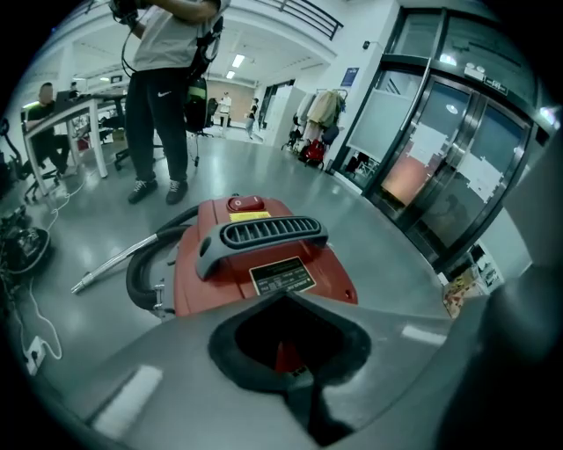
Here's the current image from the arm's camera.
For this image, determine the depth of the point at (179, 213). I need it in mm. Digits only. 662
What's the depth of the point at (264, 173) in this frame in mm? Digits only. 1435
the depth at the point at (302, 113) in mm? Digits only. 2052
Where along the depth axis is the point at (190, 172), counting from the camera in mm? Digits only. 1031
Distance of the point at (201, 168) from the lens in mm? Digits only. 1153
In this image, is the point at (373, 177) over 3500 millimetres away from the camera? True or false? False
